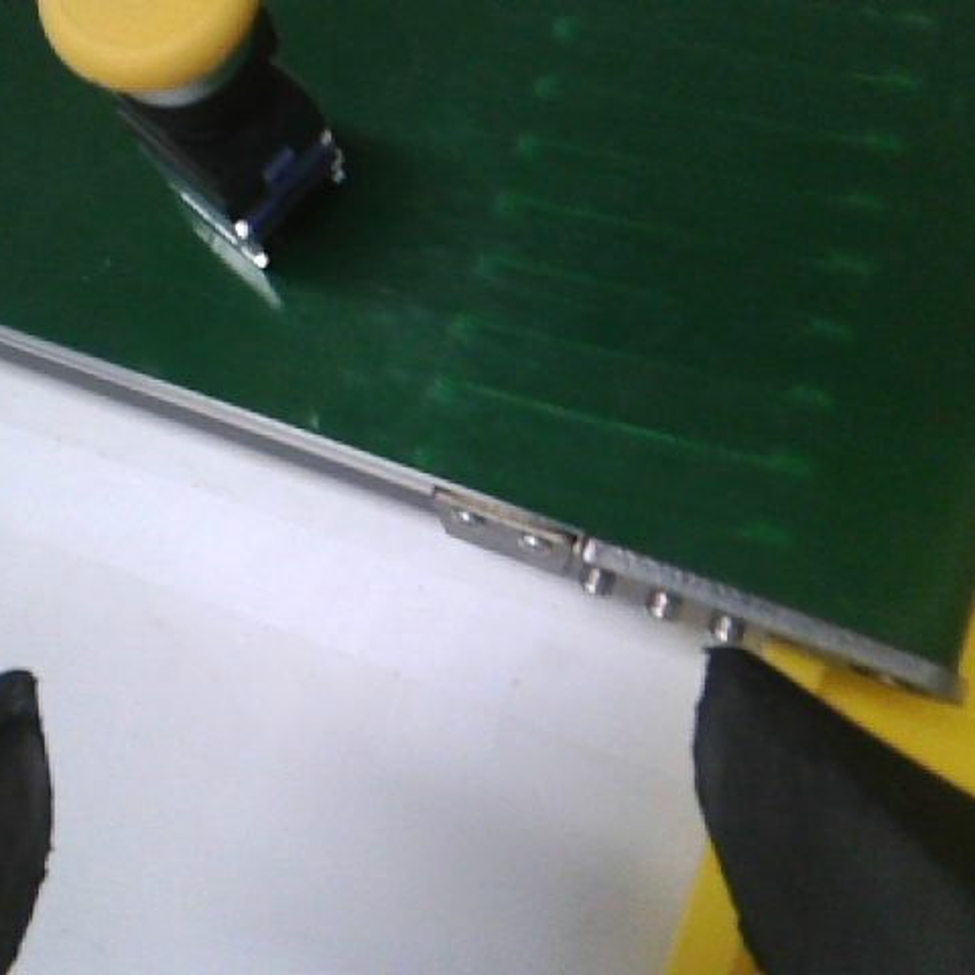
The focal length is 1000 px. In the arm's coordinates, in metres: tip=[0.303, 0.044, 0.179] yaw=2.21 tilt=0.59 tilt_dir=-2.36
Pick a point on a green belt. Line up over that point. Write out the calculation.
Green belt: pixel (634, 263)
Going straight down, the gripper lands at: (444, 712)
Offset right in the image ≈ 0.049 m
Offset up in the image ≈ 0.096 m
Image right, in the arm's axes = (cos(yaw), sin(yaw)) = (cos(2.21), sin(2.21)) = (-0.597, 0.803)
Image up, in the arm's axes = (-sin(yaw), cos(yaw)) = (-0.803, -0.597)
Move = offset right × image right + offset up × image up = 0.049 × (-0.597, 0.803) + 0.096 × (-0.803, -0.597) = (-0.106, -0.018) m
Goal = tip + move = (0.303, 0.044) + (-0.106, -0.018) = (0.197, 0.026) m
Distance to move = √((-0.106)² + (-0.018)²) = 0.108 m
Already lined up (within 0.02 m)? 0.108 ≥ 0.02, so no
